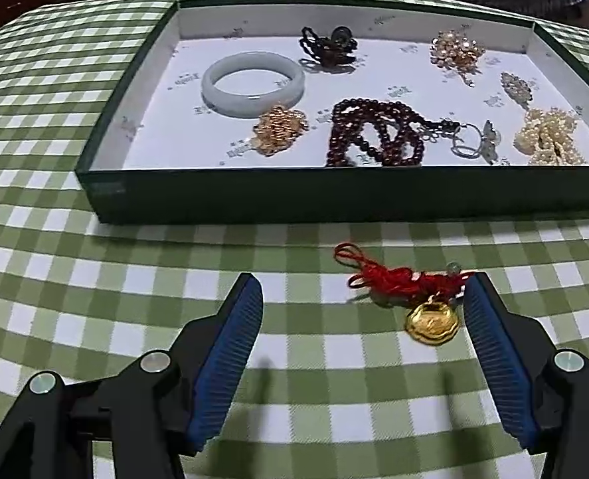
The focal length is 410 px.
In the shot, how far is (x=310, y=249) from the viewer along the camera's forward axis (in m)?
0.183

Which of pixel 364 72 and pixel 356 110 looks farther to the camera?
pixel 364 72

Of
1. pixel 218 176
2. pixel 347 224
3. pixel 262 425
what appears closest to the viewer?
pixel 262 425

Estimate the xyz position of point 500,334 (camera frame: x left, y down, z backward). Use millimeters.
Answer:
(-47, 24, -85)

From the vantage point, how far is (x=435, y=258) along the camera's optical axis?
7.06 inches

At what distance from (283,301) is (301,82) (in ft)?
0.494

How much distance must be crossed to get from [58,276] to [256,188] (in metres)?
0.105

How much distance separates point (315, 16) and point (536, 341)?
30.5 cm

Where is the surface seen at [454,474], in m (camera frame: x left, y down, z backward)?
(-0.051, 0.086, -0.120)

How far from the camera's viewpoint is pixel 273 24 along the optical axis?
305mm

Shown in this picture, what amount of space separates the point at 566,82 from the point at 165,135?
1.015ft

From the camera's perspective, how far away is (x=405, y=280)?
16.0 cm

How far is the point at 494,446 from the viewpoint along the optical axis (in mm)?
124

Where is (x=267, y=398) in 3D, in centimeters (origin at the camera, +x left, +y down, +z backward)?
(1.1, 5.8, -14.2)

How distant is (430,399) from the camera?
13.9 cm

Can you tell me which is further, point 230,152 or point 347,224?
point 230,152

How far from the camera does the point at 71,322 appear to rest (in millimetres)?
157

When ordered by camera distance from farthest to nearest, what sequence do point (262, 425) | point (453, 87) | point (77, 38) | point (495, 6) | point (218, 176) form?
point (495, 6), point (77, 38), point (453, 87), point (218, 176), point (262, 425)

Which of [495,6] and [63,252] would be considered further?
[495,6]

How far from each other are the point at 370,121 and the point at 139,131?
0.142 meters

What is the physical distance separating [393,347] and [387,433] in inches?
1.40

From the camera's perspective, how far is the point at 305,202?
7.01 inches

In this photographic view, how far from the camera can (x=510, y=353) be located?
0.078 metres
